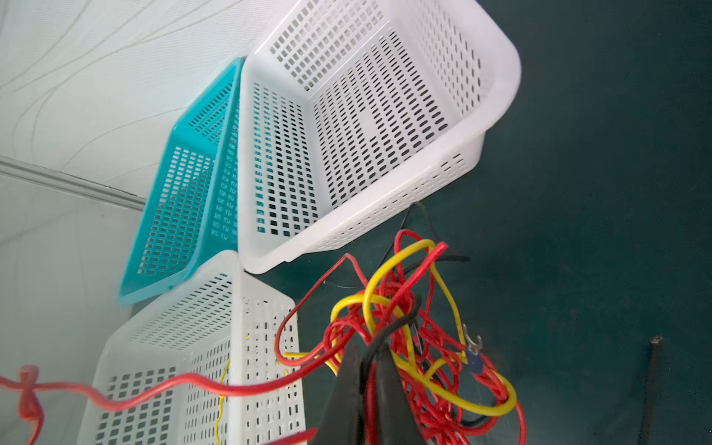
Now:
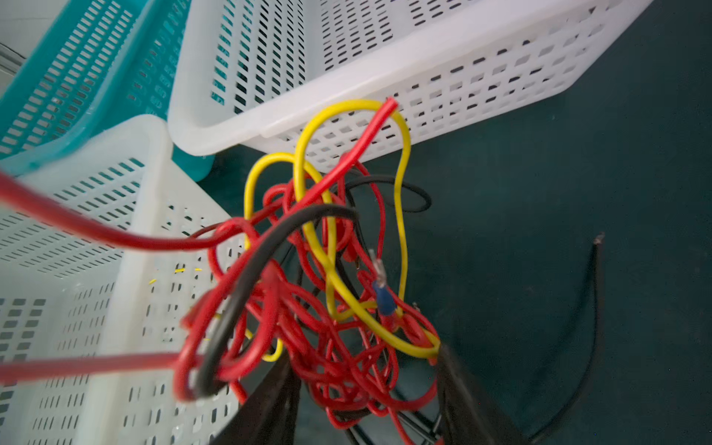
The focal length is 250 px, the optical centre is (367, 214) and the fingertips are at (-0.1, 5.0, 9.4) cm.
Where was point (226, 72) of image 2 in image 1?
[263, 218]
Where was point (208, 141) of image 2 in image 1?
[263, 264]
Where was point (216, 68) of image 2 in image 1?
[257, 218]
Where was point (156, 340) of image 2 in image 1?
[254, 380]
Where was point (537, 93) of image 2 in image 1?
[455, 175]
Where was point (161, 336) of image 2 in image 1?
[256, 378]
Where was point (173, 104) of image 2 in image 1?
[239, 244]
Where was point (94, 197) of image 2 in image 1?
[202, 298]
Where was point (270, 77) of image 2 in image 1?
[291, 215]
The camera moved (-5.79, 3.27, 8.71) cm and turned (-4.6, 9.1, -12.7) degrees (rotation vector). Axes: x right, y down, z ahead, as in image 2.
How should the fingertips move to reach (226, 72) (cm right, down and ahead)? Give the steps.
Match in image 1: (263, 218)
Lens distortion: small, but non-square pixels can throw off triangulation
Depth ≈ 16.7 cm
Right of the camera ≈ -9.6 cm
Down from the camera ≈ -9.0 cm
From the fingertips = (right, down, depth) − fingertips = (-9.6, -9.0, 16.7) − (-0.1, 5.0, 9.4) = (-9.5, -14.0, 7.3) cm
Between the fingers? no
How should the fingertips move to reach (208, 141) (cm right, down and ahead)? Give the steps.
Match in image 1: (263, 264)
Lens distortion: small, but non-square pixels can throw off triangulation
Depth ≈ 11.8 cm
Right of the camera ≈ -7.6 cm
Down from the camera ≈ -3.3 cm
From the fingertips = (right, down, depth) − fingertips = (-7.6, -3.3, 11.8) − (-0.1, 5.0, 9.4) = (-7.5, -8.3, 2.4) cm
Between the fingers? no
